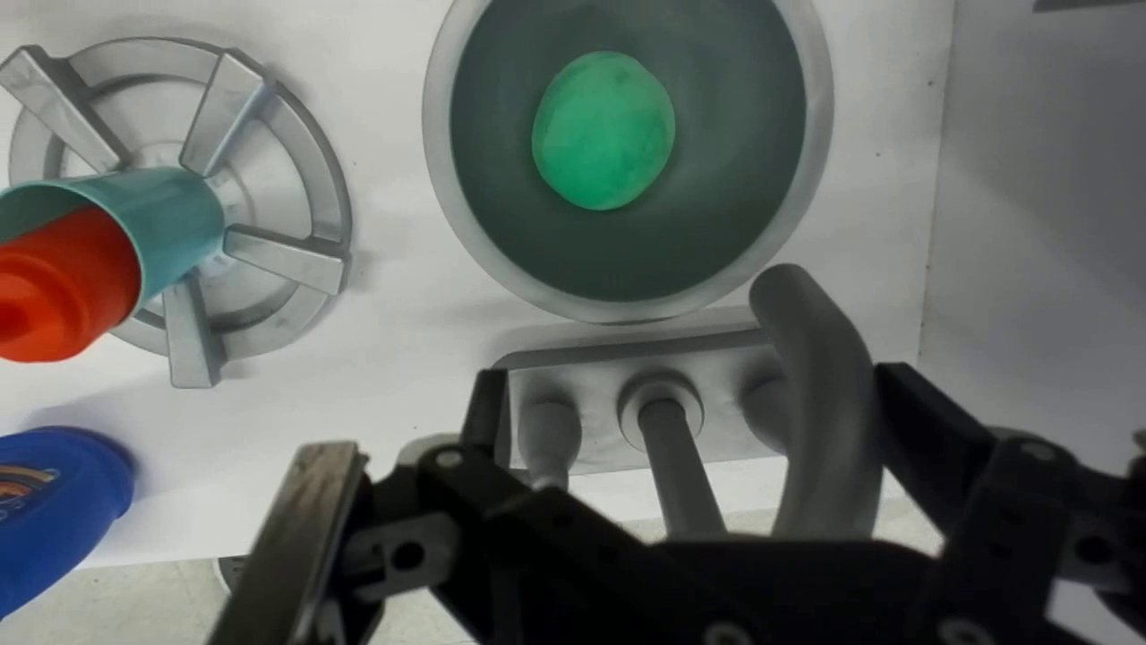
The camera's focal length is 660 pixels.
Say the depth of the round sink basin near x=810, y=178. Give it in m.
Somewhere near 0.275 m.
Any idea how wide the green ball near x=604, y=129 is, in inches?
roughly 2.6 in
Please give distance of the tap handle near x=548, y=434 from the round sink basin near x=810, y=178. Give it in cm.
It comes to 15.7 cm.
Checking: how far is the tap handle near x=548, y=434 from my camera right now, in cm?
29.3 cm or so.
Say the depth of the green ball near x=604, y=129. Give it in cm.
I'd estimate 29.0 cm.
